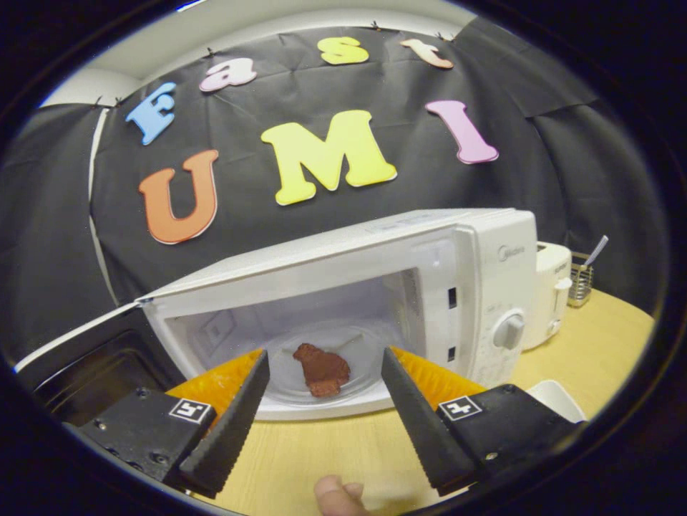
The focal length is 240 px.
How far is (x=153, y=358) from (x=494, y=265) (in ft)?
1.155

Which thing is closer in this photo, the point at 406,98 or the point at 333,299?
the point at 333,299

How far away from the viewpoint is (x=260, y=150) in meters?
0.570

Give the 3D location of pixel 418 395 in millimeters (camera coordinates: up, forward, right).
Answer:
(-71, 83, 37)

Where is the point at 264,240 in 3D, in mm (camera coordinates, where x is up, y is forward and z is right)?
(55, 591, -213)

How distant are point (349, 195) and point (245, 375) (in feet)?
1.900

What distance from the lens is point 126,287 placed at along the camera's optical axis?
50.4 cm

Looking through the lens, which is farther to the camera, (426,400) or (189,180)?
(189,180)

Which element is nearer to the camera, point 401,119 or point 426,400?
point 426,400

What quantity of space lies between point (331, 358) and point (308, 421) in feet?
0.413

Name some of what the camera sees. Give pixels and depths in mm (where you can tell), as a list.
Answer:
- white appliance (553, 286)
- white container (553, 398)
- white microwave (485, 286): 167 mm
- utensil holder (582, 284)

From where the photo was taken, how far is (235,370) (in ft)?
0.352

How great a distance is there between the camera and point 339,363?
32.4cm

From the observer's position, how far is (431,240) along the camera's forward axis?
18.9cm

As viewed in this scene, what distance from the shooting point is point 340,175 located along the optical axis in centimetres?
60.4

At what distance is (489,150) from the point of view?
58.5cm

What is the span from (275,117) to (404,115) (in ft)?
1.357

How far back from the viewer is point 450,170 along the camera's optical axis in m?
0.610
